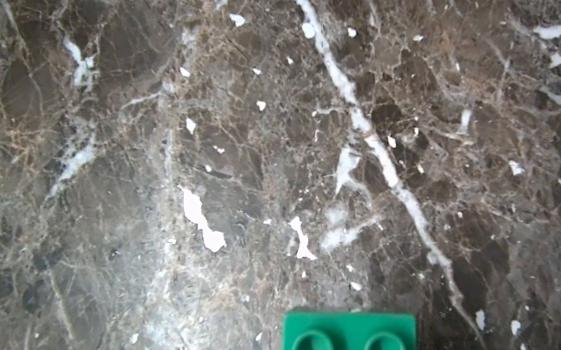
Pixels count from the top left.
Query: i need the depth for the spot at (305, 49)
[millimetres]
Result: It's 180 mm away.
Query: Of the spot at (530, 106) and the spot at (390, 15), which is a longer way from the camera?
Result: The more distant is the spot at (390, 15).
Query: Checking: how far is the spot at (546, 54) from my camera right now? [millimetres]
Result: Its depth is about 153 mm.
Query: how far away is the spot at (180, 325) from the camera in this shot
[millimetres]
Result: Close to 159 mm.
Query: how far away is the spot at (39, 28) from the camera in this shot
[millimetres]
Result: Estimated at 217 mm.
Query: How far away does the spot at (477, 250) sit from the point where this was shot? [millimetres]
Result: The depth is 139 mm.
